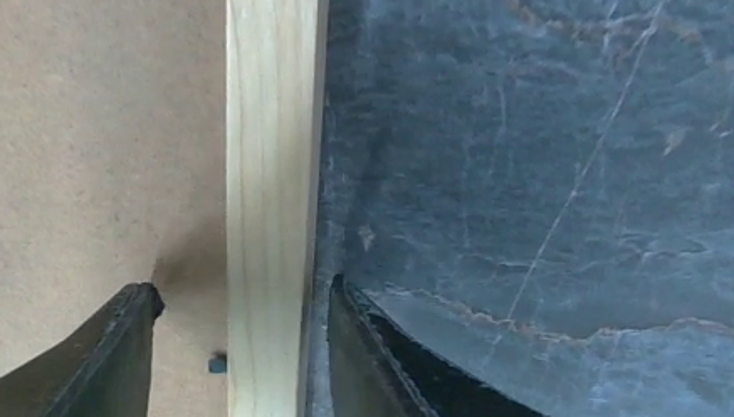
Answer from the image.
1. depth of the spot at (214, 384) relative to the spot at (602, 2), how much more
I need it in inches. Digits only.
1.5
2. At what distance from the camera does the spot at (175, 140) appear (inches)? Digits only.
5.6
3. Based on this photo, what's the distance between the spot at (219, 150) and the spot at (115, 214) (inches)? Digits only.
1.2
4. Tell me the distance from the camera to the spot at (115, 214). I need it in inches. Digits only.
6.0
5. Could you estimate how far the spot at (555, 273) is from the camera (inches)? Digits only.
6.0
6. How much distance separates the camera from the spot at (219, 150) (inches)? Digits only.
5.6
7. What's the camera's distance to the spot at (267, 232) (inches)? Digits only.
5.5
